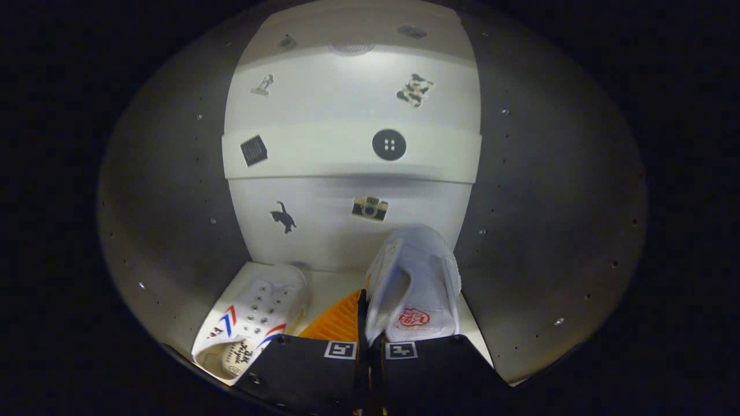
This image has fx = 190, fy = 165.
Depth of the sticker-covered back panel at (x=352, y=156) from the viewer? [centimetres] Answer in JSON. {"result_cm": 20.5}
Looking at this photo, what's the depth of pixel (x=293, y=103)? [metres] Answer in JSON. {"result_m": 0.171}
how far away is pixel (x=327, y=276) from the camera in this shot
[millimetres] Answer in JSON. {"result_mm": 268}
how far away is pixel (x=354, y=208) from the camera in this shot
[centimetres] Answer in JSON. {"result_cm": 23.5}
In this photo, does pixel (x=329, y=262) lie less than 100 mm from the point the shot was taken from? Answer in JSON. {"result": false}
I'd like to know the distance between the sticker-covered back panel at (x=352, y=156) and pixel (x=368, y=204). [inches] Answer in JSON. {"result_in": 2.7}
